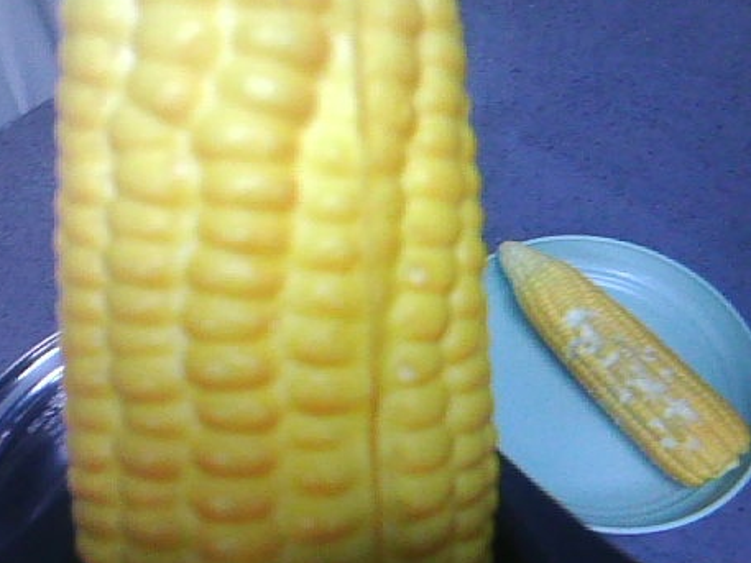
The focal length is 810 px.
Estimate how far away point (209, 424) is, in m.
0.078
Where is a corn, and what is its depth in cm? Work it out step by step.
Location: (656, 398)
Endpoints: (503, 244), (728, 469)
Size in the image = √((728 − 503)² + (469 − 244)²) = 318 px
True size ≈ 17.2 cm
Distance from the camera = focal length × true size / size in the image = 810 × 17.2 / 318 = 43.8 cm
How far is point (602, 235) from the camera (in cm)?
55.0
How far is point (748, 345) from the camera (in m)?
0.453
